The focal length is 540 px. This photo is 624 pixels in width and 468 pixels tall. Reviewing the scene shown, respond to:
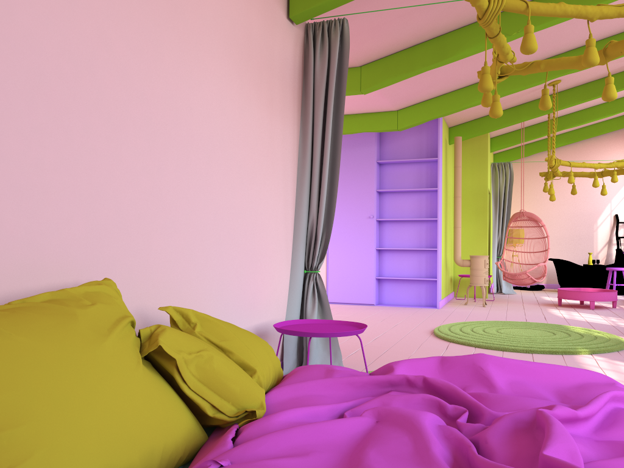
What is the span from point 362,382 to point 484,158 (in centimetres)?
899

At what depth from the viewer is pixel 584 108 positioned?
34.6 ft

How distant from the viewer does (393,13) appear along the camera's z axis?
492 centimetres

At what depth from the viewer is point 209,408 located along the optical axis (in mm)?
1825

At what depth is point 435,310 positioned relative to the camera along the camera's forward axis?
8176mm

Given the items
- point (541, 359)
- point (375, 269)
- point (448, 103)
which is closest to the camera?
point (541, 359)

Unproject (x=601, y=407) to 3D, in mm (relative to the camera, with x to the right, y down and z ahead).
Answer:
(944, 546, 1764)

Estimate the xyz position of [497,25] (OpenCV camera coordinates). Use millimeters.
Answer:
(1214, -1402, 3535)

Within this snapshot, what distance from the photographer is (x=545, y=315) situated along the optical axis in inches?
303

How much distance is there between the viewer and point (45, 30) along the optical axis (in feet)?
6.43

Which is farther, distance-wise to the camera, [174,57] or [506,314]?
[506,314]

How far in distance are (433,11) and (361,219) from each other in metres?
4.16

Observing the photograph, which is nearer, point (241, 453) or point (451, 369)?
point (241, 453)

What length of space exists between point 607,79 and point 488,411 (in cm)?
315

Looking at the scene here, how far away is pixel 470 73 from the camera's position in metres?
7.01

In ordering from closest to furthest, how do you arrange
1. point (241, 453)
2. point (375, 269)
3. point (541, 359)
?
point (241, 453), point (541, 359), point (375, 269)

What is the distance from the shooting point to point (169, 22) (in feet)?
8.74

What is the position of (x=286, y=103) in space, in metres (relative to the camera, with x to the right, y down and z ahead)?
(-0.19, -1.02, 4.04)

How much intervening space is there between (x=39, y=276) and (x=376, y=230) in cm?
716

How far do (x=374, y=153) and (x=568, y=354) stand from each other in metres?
4.76

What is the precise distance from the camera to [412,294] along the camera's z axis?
875 centimetres

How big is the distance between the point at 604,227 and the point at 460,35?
8.81m

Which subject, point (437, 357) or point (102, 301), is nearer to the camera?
point (102, 301)
